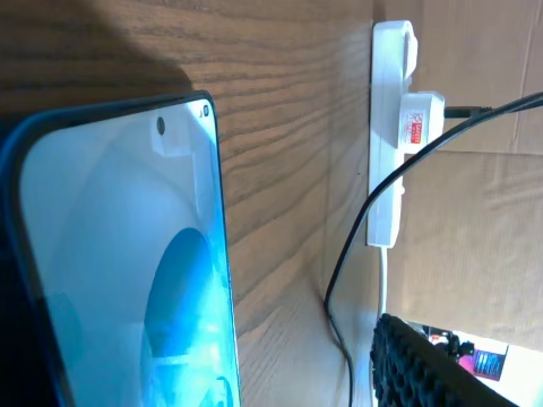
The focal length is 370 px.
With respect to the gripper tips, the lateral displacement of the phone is 28mm to the left.
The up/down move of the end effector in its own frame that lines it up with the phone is 40mm up.
